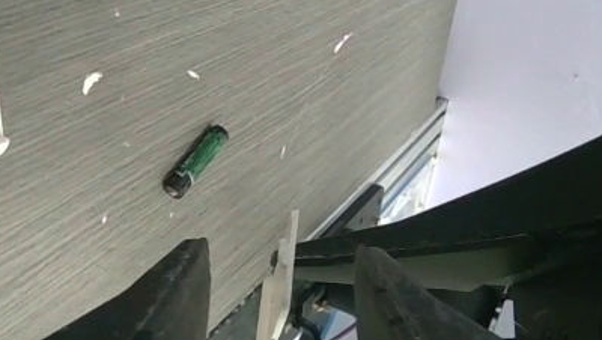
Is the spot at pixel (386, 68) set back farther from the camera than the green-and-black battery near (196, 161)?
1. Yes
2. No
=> 1. Yes
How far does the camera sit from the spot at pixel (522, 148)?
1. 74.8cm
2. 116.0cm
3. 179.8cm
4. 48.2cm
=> 1. 74.8cm
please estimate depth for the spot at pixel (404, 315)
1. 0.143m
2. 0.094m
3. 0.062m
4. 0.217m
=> 2. 0.094m
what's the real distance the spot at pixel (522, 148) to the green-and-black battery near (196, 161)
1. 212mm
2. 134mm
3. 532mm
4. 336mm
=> 3. 532mm
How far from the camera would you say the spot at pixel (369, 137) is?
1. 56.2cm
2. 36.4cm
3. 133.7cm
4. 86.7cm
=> 1. 56.2cm
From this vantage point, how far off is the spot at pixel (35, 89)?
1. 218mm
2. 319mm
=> 1. 218mm
